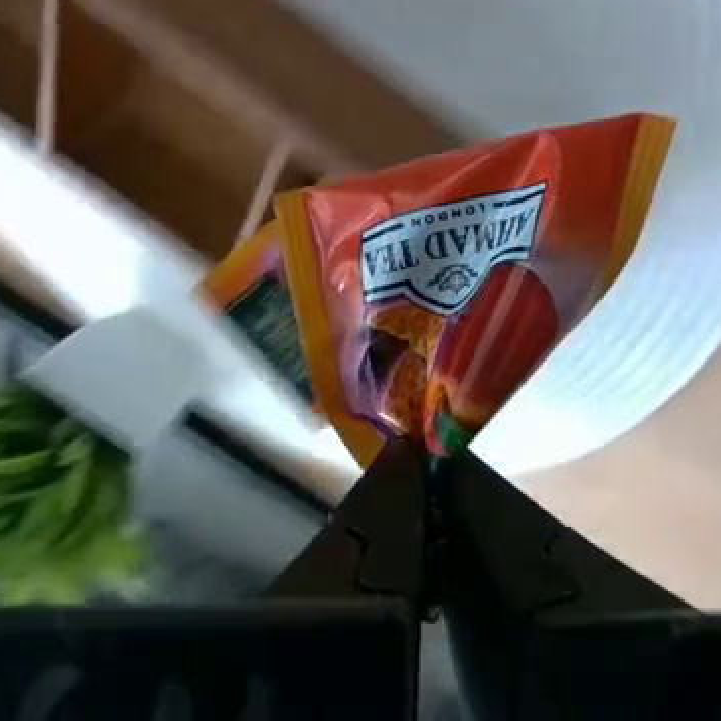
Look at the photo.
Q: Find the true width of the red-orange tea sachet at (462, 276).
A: 1.3 inches
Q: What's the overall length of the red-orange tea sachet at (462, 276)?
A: 2.0 inches
